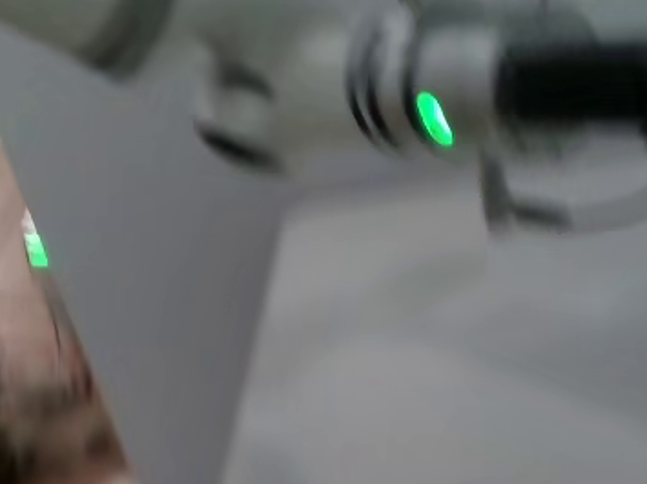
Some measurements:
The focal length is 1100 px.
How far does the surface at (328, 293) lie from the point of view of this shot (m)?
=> about 0.677 m
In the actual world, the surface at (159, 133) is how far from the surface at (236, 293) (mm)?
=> about 130 mm
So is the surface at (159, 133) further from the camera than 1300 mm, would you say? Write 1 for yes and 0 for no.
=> 0
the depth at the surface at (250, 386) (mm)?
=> about 592 mm
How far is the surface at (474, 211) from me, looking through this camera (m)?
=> about 0.753 m
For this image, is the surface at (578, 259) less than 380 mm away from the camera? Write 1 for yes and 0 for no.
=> 0
